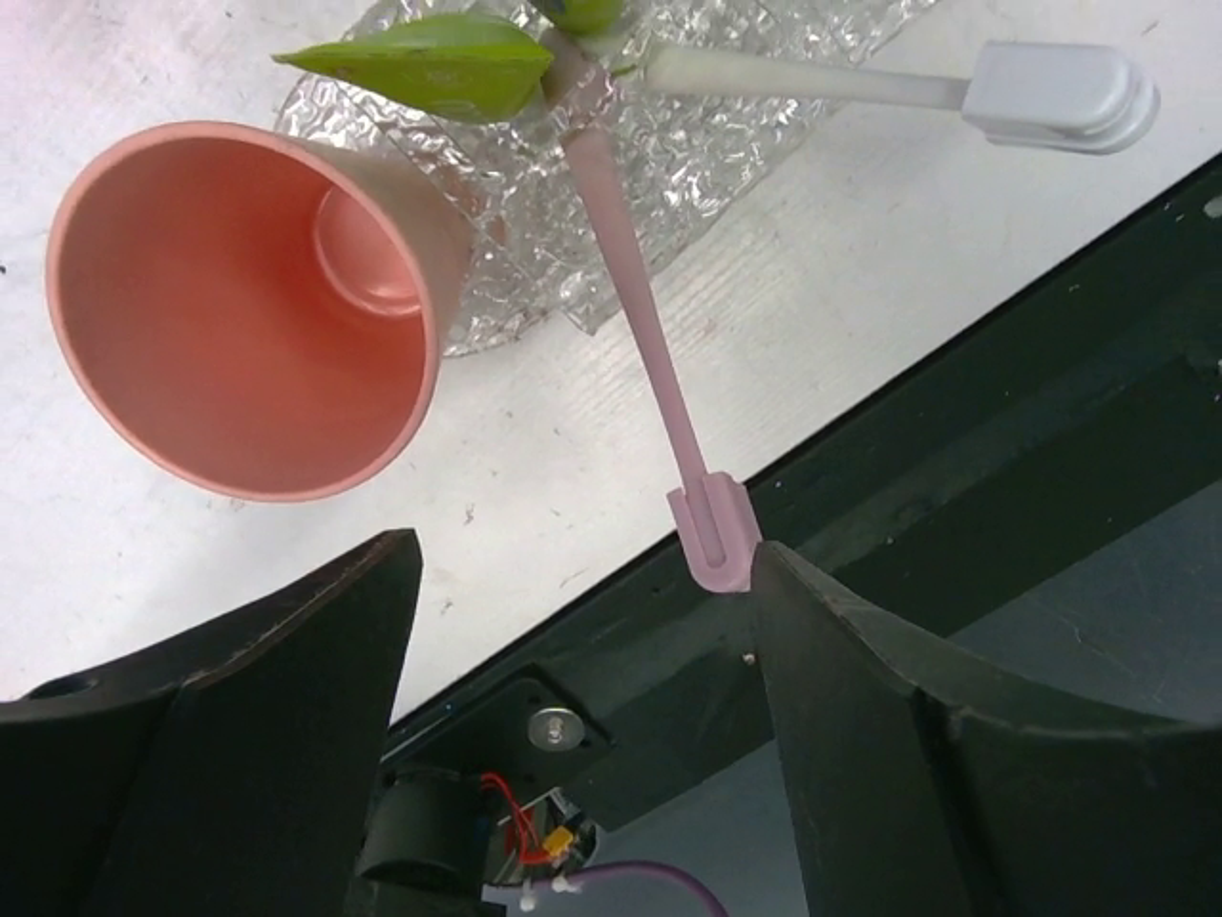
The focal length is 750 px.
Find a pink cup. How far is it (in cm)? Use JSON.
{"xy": [256, 285], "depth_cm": 24.5}
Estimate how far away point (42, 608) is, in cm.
36.2
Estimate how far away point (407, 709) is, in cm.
39.5
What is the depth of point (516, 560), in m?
0.35
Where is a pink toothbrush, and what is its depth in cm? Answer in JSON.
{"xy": [722, 530], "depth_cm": 18.5}
